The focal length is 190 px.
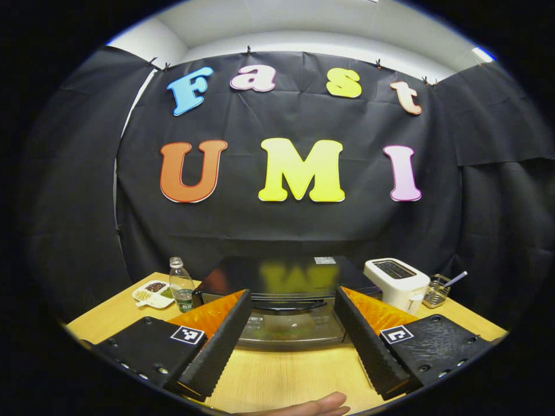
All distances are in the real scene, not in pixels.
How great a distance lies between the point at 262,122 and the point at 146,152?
561mm

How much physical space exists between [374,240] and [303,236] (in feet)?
0.971

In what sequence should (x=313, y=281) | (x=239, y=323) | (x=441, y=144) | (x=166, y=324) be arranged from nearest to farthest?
1. (x=166, y=324)
2. (x=239, y=323)
3. (x=313, y=281)
4. (x=441, y=144)

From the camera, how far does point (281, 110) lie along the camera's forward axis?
0.719 meters

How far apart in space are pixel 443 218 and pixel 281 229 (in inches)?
29.86

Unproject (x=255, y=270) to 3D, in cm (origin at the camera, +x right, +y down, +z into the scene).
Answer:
(-4.7, 14.4, 35.9)

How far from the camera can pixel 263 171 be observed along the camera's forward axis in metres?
0.714

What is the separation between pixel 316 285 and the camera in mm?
283

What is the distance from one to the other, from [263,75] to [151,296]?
1.157 metres

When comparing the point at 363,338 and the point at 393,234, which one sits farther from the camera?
the point at 393,234

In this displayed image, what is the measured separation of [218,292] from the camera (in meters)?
0.256

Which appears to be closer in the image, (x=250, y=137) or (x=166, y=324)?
(x=166, y=324)

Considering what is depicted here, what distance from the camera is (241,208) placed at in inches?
27.72

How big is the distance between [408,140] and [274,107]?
2.102 ft

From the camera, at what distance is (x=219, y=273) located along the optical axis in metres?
0.335

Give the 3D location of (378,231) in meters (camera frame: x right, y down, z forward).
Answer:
(0.410, 0.110, 0.663)

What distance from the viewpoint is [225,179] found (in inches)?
27.91

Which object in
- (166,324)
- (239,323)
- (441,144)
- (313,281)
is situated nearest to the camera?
(166,324)

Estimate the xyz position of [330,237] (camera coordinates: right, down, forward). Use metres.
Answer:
(0.206, 0.131, 0.684)

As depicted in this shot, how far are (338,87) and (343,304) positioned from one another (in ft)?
3.246

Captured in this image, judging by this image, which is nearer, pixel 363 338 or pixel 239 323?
pixel 363 338

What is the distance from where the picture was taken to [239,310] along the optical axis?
108 millimetres

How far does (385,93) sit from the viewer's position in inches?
25.91
